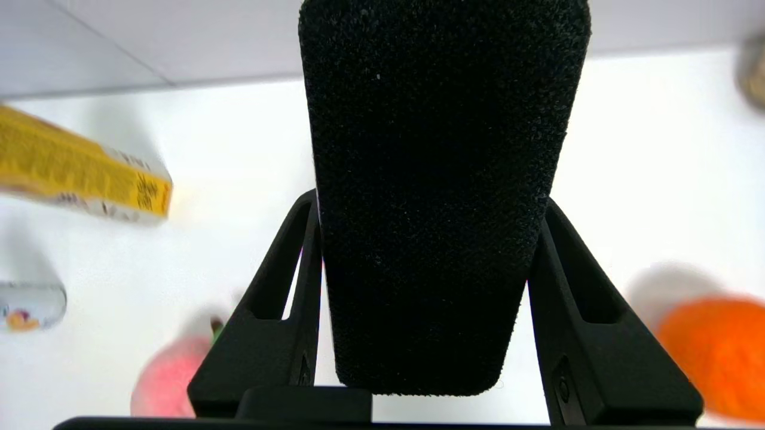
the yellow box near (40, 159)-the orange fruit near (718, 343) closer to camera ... The orange fruit.
